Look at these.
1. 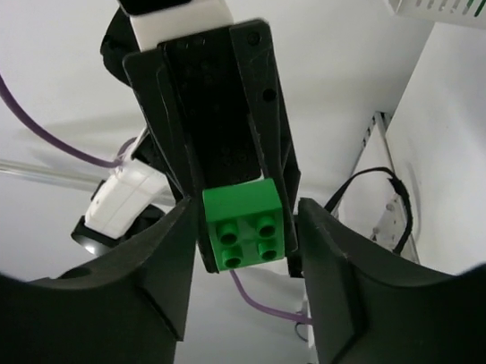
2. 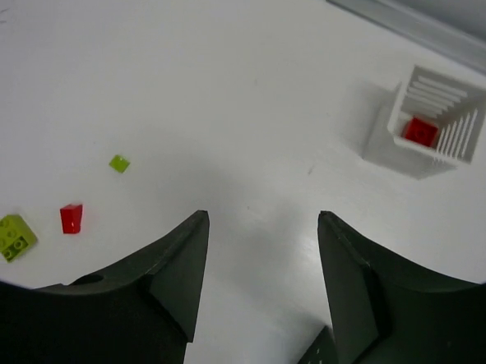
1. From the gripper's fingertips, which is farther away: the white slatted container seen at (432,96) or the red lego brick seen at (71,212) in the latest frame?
red lego brick
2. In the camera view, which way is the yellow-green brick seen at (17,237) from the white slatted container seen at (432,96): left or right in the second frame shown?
left
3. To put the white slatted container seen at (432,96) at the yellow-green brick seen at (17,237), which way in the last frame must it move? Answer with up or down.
down
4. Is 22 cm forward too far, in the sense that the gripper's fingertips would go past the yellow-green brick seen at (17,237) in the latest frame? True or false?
True.
